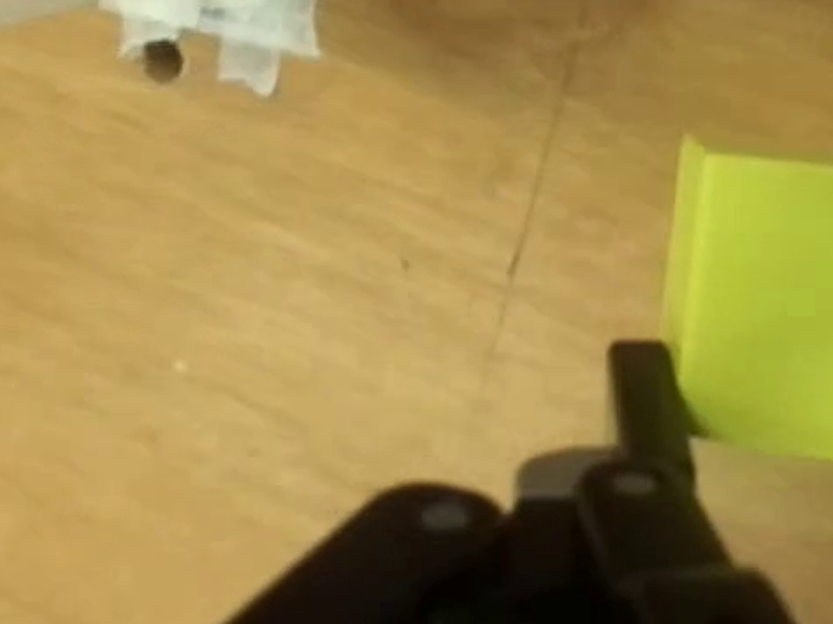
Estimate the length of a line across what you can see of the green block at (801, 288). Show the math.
Physical size ≈ 3.5 cm
Edges: (778, 453), (819, 164)
Size in pixels = √((819 - 778)² + (453 - 164)²) = 292 px
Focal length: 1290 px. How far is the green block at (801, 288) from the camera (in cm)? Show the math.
Depth = focal length × physical size / size in pixels = 1290 × 3.5 / 292 = 15.5 cm
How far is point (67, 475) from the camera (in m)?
0.29
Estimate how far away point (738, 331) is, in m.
0.15
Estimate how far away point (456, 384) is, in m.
0.26
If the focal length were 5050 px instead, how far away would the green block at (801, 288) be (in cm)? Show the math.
Depth = focal length × physical size / size in pixels = 5050 × 3.5 / 292 = 60.5 cm
